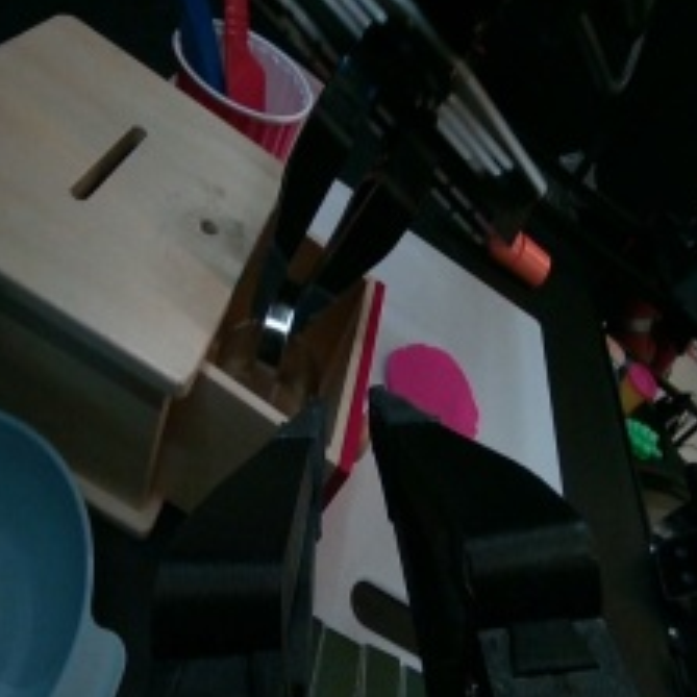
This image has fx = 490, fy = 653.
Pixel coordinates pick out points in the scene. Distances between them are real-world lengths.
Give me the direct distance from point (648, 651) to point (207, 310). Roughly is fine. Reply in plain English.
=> About 358 mm, straight-line.
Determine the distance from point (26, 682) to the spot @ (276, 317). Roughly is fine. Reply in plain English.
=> It comes to 141 mm.
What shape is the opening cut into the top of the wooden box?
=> It is a long, narrow slot with rounded ends.
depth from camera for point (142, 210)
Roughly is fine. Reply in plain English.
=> Roughly 201 mm.
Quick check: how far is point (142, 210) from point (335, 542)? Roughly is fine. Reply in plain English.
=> Just about 167 mm.
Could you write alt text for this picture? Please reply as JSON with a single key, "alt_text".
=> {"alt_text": "Dim view past black gripper jaws of another gripper reaching into the open drawer of a wooden box, beside a white board with a flat pink piece on it."}
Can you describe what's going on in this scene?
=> In a dimly lit workspace, a black robotic gripper reaches down into the open drawer of a light wooden box, where a shiny metallic spot can be seen near its tips. A second pair of black jaws points in from the foreground. Around them are a white board with a flat pink piece on it, a red cup holding blue and red utensils, and part of a blue bowl.
